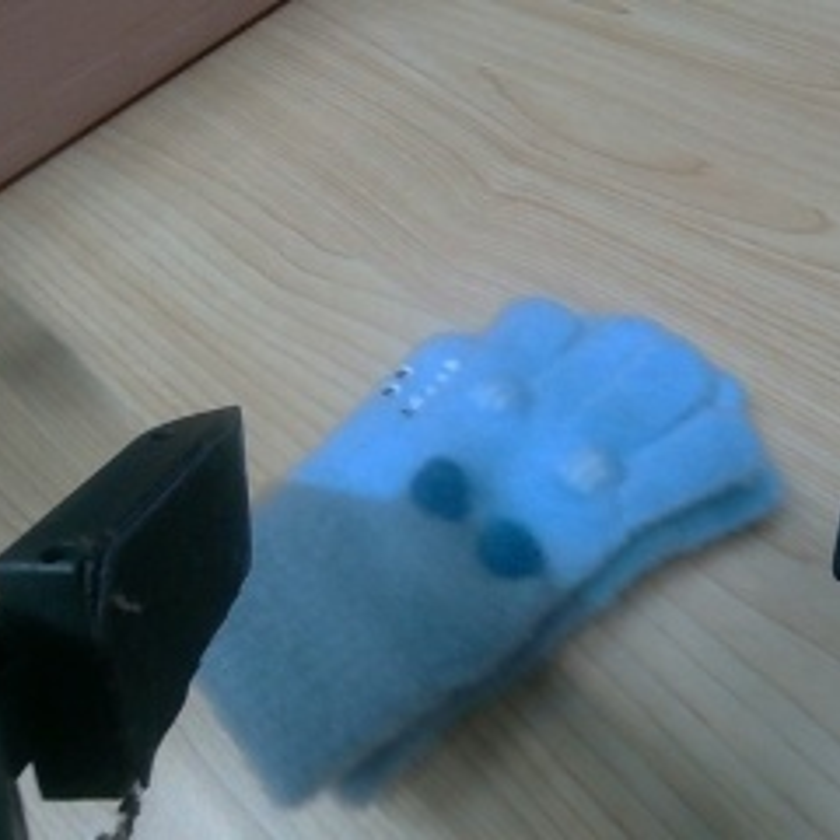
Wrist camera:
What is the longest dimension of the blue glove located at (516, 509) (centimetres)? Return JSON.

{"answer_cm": 13.0}

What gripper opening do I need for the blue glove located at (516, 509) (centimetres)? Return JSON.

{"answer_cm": 7.1}

